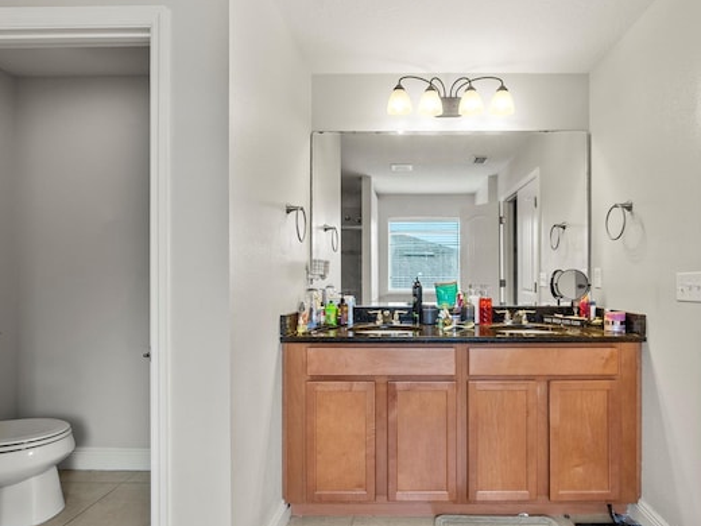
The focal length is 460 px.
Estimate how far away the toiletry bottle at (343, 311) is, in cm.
267.8
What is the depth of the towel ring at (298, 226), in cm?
247.6
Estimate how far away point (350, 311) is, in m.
2.686
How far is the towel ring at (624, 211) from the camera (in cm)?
234.0
